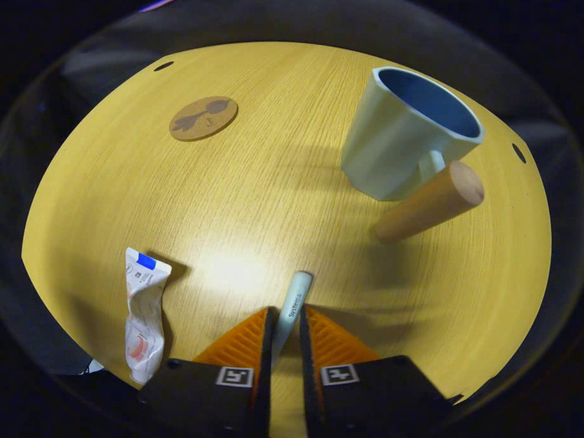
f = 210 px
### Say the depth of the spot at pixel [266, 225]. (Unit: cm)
16.6

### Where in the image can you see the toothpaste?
[144, 311]

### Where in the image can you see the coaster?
[203, 118]

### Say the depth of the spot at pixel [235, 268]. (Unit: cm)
15.5

